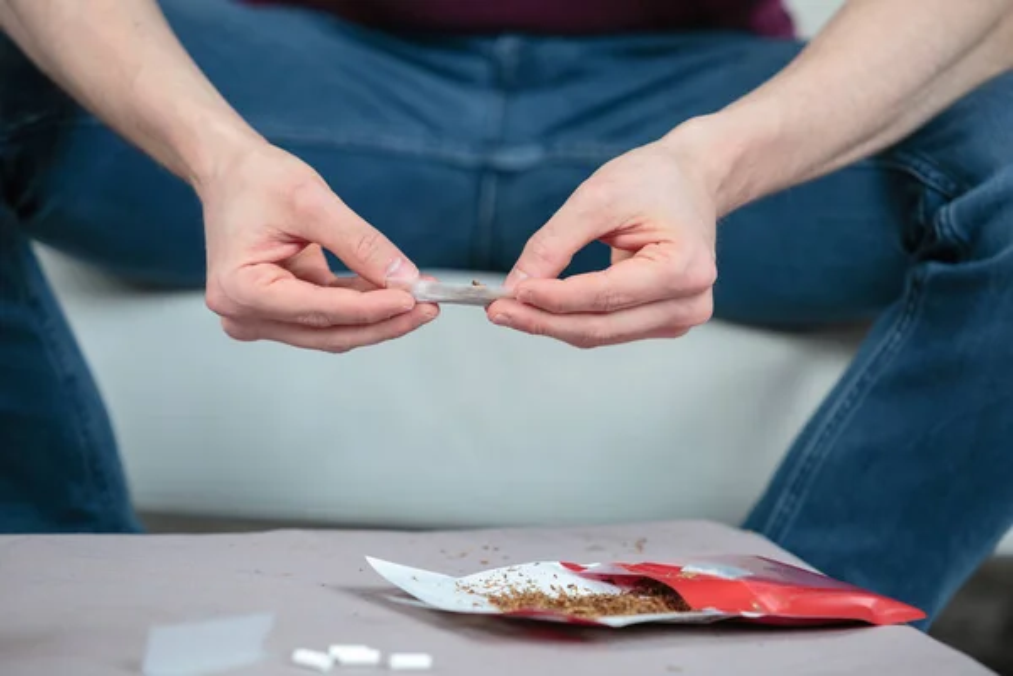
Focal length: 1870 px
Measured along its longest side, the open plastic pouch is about 8 inches.
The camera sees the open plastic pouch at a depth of 29 inches.
